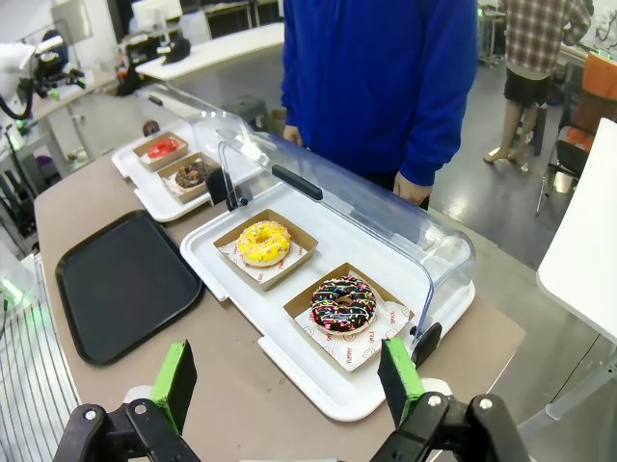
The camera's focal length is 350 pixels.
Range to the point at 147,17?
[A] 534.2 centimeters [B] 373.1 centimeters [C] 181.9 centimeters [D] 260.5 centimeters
[D]
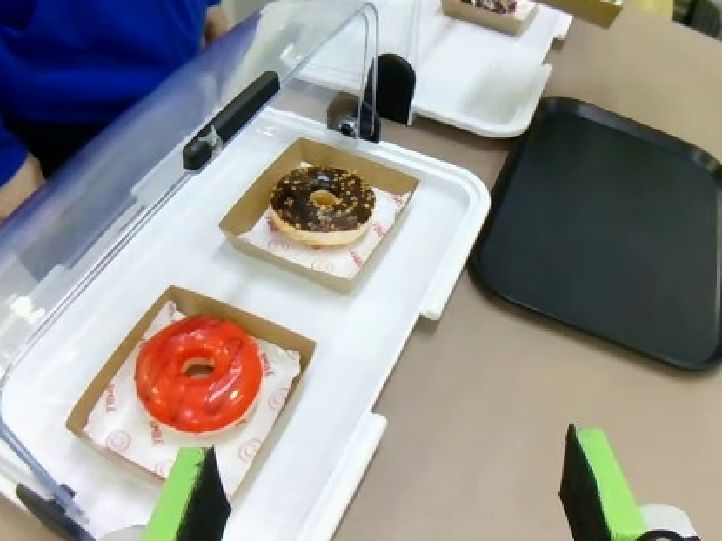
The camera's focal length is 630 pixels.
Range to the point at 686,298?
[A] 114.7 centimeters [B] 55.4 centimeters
[B]
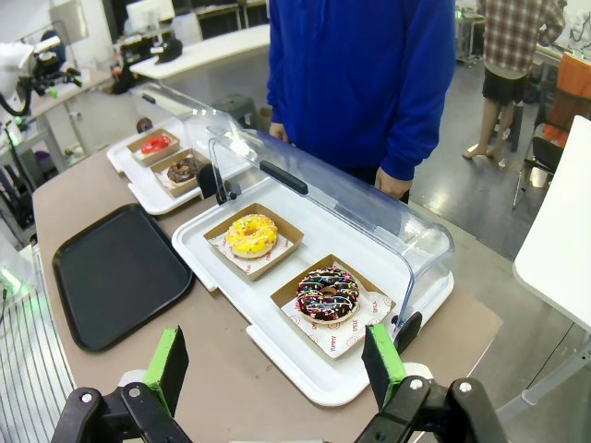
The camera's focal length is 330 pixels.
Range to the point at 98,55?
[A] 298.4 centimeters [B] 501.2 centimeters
[A]
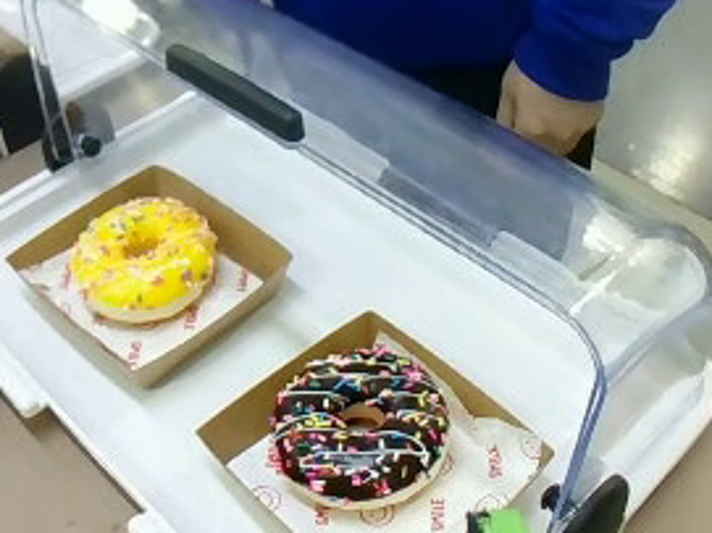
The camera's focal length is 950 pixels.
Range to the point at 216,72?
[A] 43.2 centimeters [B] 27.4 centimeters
[A]
